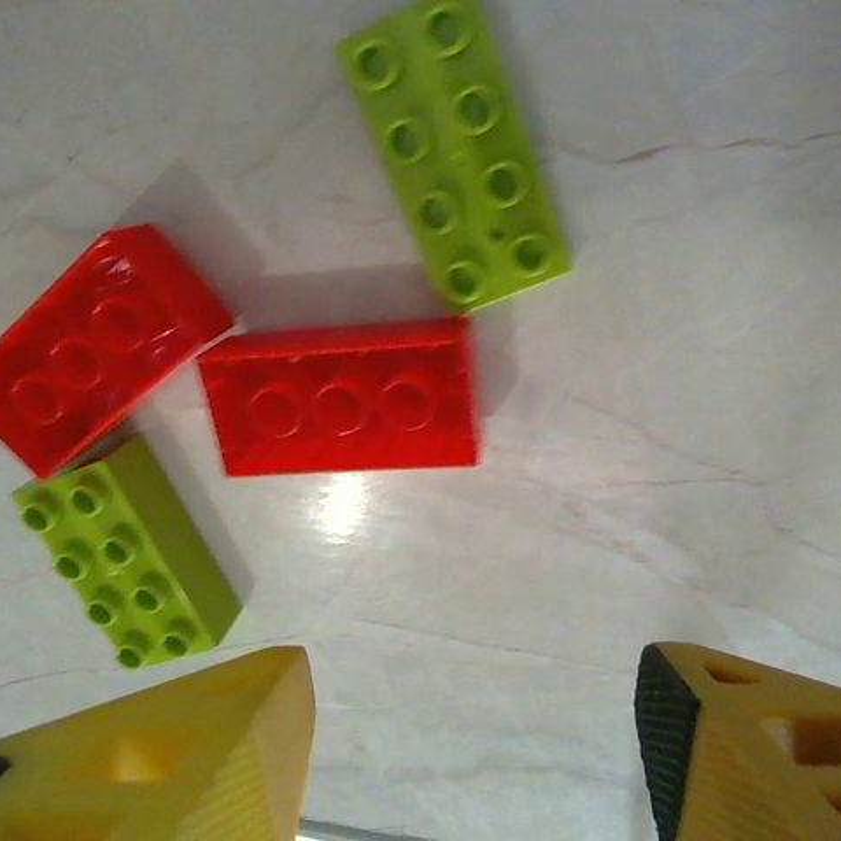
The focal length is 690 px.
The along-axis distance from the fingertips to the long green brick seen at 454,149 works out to 0.091 m.
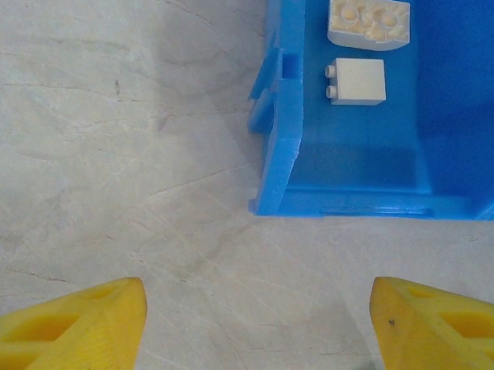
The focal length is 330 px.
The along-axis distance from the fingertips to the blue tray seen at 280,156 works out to 0.063 m.
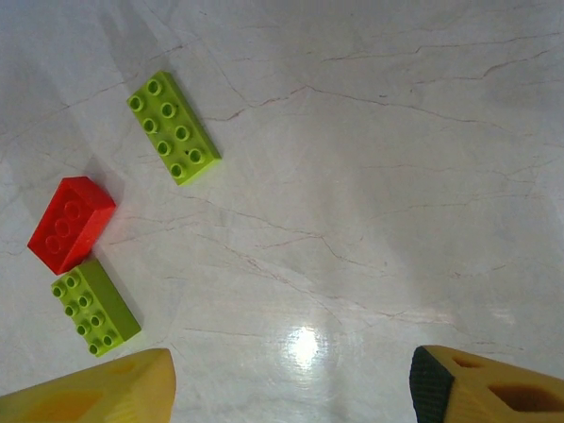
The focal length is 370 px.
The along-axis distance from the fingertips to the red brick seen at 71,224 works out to 0.154 m.
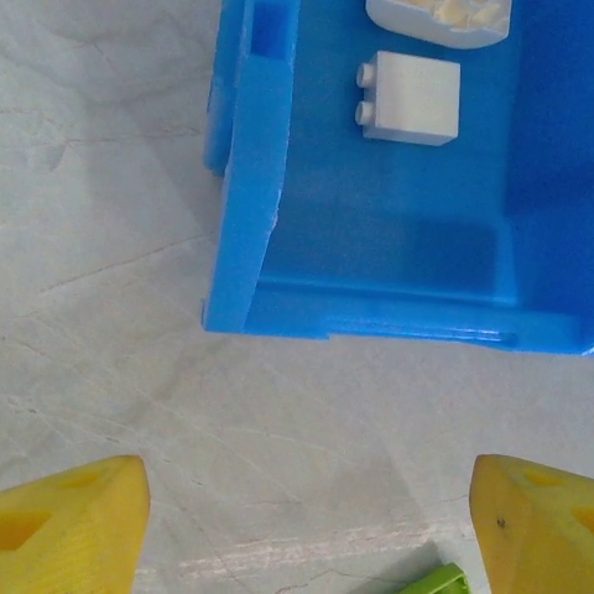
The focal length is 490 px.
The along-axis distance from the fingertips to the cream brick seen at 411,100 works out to 0.150 m.
